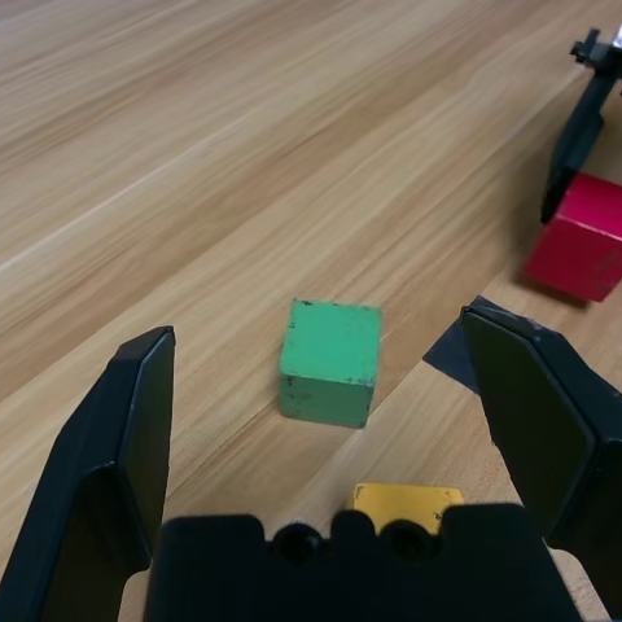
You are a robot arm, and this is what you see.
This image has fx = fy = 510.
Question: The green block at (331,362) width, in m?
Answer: ~0.041m.

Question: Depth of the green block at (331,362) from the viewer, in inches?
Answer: ~8.4in.

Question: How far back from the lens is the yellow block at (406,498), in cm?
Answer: ~18.3cm.

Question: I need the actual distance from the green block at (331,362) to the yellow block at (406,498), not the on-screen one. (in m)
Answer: ~0.059m.

